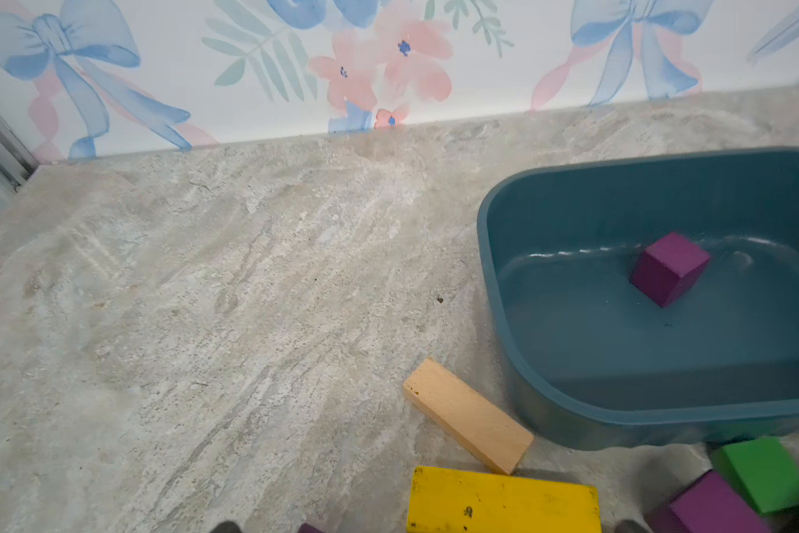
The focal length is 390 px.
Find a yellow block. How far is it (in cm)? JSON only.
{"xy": [521, 515], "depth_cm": 18.3}
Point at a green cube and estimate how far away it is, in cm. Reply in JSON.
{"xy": [759, 469], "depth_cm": 18.7}
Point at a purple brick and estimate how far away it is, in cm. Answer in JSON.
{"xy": [704, 524], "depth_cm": 16.5}
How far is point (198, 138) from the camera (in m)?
0.45
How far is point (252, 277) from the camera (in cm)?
30.4
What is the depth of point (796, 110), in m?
0.39
